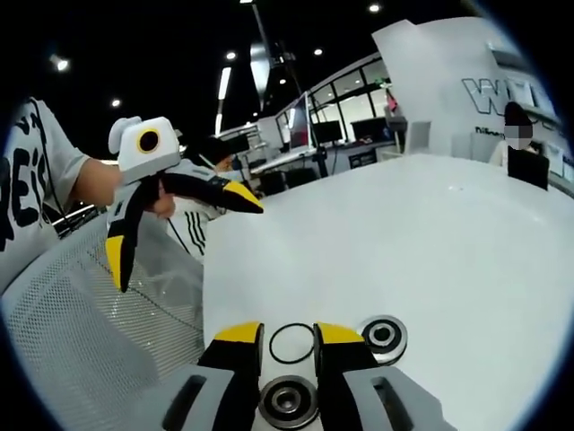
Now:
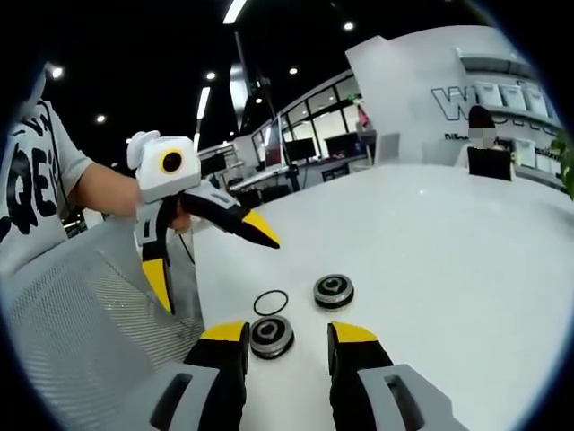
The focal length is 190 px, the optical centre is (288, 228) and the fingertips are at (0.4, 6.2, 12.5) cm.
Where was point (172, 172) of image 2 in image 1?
[149, 152]
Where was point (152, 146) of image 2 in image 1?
[129, 128]
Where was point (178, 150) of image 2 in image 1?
[155, 129]
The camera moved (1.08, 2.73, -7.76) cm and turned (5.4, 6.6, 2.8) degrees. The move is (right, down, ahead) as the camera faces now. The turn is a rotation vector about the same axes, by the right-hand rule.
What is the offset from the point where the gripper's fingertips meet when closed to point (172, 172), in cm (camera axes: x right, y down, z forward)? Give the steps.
Same point in image 1: (149, 152)
Lens distortion: too large to triangulate
Estimated depth ≈ 17.5 cm
Right of the camera ≈ -12.8 cm
Down from the camera ≈ -6.2 cm
From the fingertips = (right, down, depth) - fingertips = (-12.8, -6.2, 17.5) - (0.4, 6.2, 12.5) = (-13.2, -12.4, 5.0) cm
Between the fingers? no
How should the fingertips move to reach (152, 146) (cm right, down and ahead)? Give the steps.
Same point in image 1: (129, 128)
Lens distortion: too large to triangulate
Estimated depth ≈ 15.2 cm
Right of the camera ≈ -14.7 cm
Down from the camera ≈ -8.9 cm
From the fingertips = (right, down, depth) - fingertips = (-14.7, -8.9, 15.2) - (0.4, 6.2, 12.5) = (-15.1, -15.1, 2.7) cm
Between the fingers? no
